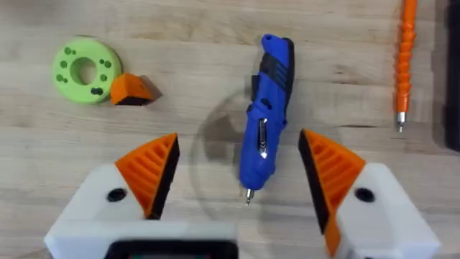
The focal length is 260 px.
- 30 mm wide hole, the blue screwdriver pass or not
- no
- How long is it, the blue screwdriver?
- around 205 mm
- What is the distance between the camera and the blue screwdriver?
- around 337 mm
